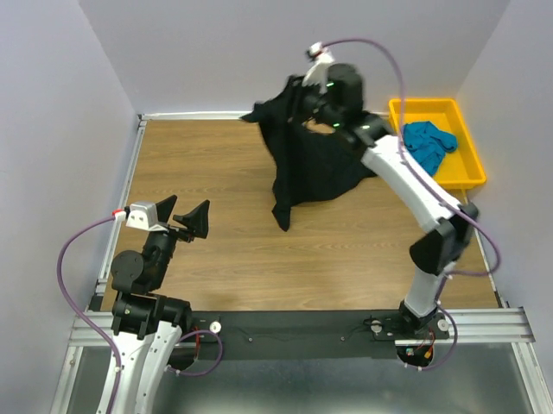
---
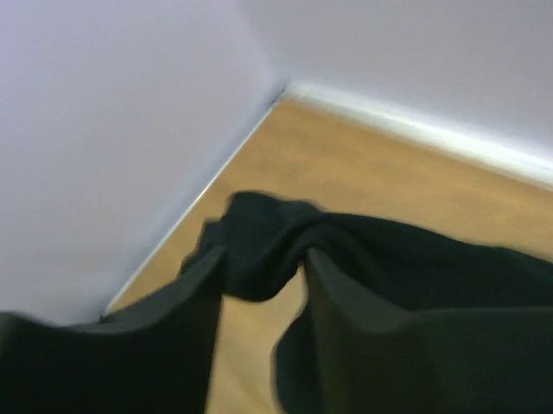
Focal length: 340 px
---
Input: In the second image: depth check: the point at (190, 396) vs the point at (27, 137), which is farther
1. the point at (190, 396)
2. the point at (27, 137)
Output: 2
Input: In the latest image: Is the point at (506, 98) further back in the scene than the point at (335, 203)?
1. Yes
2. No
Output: 2
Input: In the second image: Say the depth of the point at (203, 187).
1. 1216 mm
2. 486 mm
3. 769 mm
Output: 3
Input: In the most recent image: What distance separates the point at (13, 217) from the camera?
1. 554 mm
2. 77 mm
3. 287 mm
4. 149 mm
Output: 1
